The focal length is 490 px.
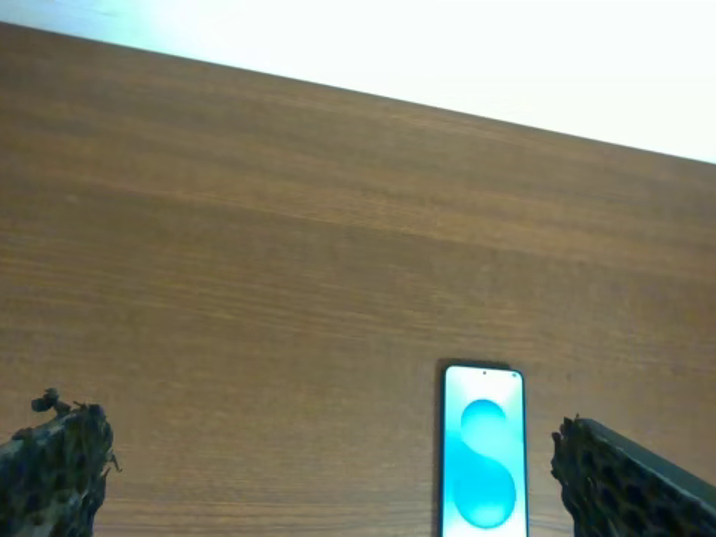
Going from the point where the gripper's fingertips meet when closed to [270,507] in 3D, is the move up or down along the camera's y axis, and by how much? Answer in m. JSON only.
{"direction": "down", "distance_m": 0.154}

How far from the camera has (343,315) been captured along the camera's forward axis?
433mm

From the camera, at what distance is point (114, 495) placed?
13.93 inches

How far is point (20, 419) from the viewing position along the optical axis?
35.4cm

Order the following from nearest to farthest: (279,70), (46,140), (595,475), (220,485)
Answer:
(595,475), (220,485), (46,140), (279,70)

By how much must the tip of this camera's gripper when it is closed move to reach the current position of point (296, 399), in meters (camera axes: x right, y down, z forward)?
(-0.048, 0.075, 0.309)

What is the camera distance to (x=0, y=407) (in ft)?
1.161

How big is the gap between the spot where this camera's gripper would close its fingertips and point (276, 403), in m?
0.320

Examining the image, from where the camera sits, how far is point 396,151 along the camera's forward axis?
1.623 feet

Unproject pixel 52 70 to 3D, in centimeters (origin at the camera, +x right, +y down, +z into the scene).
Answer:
(-28.6, -18.5, 44.0)

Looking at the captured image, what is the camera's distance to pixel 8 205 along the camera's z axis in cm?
39.7

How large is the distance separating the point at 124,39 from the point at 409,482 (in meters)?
0.484

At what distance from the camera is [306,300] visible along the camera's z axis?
0.430 m

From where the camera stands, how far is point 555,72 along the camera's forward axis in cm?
45.8

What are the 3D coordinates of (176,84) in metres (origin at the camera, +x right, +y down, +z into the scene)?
(-0.176, -0.179, 0.463)

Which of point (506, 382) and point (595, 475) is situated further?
point (506, 382)

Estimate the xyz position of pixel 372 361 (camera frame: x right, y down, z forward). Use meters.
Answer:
(0.012, 0.082, 0.427)

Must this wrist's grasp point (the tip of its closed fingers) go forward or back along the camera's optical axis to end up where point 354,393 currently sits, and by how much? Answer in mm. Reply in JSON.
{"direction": "forward", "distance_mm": 320}

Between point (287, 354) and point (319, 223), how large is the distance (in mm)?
126

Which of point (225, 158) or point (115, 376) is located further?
point (225, 158)

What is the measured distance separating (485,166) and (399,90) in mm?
120

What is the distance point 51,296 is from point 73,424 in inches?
14.28

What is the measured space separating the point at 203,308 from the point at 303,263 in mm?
96

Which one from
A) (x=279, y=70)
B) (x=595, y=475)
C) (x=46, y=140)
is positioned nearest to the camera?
(x=595, y=475)

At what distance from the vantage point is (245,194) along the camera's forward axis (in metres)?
0.446

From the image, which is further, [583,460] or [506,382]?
[506,382]

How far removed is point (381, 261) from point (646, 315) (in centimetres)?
28.3
